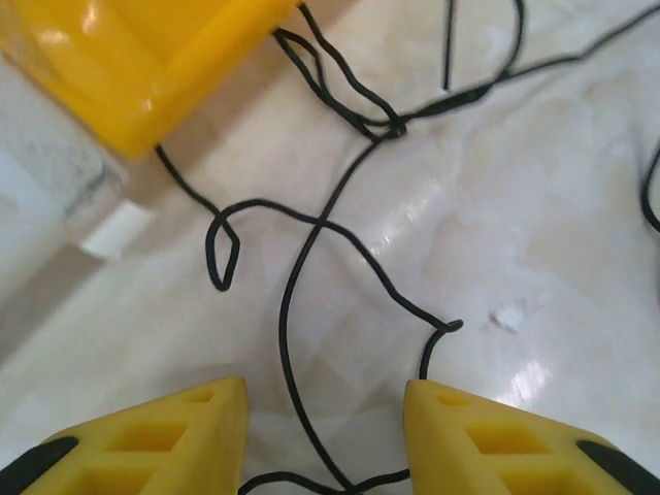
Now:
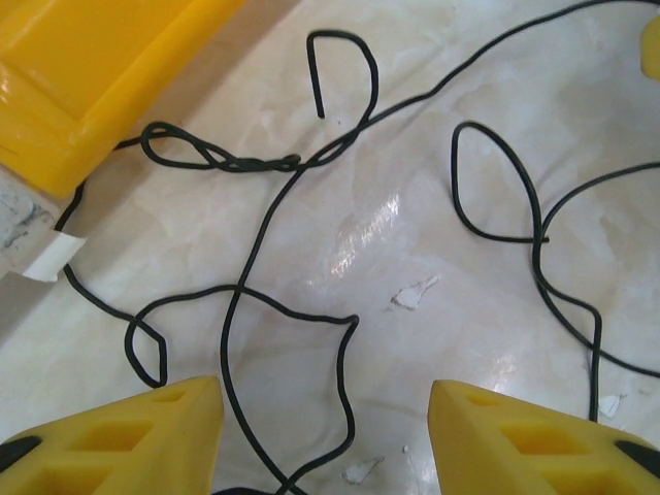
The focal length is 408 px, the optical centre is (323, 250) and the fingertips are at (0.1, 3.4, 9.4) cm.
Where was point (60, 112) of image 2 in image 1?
[147, 53]
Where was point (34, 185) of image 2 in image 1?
[106, 141]
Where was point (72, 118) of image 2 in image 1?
[160, 60]
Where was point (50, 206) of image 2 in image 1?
[120, 170]
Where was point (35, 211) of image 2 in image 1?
[104, 174]
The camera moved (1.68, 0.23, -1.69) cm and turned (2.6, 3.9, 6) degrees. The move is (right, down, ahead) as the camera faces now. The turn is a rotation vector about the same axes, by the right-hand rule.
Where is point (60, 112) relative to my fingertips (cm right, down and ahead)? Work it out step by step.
Same point in image 1: (147, 53)
Lens distortion: small
With the camera's turn undone = (147, 53) rotated by (-2.6, -3.9, -6) degrees = (98, 90)
Shift in x = 98 - 60 = 38 px
Pixels from centre = 98 - 323 = -225 px
Depth = (focal length · move right - pixels from centre · move ahead) / shift = (408 · 1.68 - (-225) · (-1.69)) / 38 = (685.44 - 380.25) / 38 = 305.19 / 38 = 8.0 cm
Right of the camera = (x - centre x) · depth / focal length = (60 - 323) · 8.0 / 408 = -5.2 cm
Down from the camera = (y - centre y) · depth / focal length = (112 - 250) · 8.0 / 408 = -2.7 cm
Offset = (right, down, depth) - fingertips = (-5.2, -2.7, 8.0) - (0.1, 3.4, 9.4) = (-5.3, -6.1, -1.4) cm
Between the fingers? no
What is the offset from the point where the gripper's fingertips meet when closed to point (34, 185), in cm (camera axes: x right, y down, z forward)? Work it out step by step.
Same point in image 1: (106, 141)
Lens distortion: small
With the camera's turn undone = (106, 141) rotated by (-2.6, -3.9, -6) degrees = (62, 182)
Shift in x = 62 - 34 = 28 px
Pixels from centre = 62 - 323 = -261 px
Depth = (focal length · move right - pixels from centre · move ahead) / shift = (408 · 1.68 - (-261) · (-1.69)) / 28 = (685.44 - 441.09) / 28 = 244.35 / 28 = 8.7 cm
Right of the camera = (x - centre x) · depth / focal length = (34 - 323) · 8.7 / 408 = -6.2 cm
Down from the camera = (y - centre y) · depth / focal length = (185 - 250) · 8.7 / 408 = -1.4 cm
Offset = (right, down, depth) - fingertips = (-6.2, -1.4, 8.7) - (0.1, 3.4, 9.4) = (-6.3, -4.8, -0.7) cm
Between the fingers? no
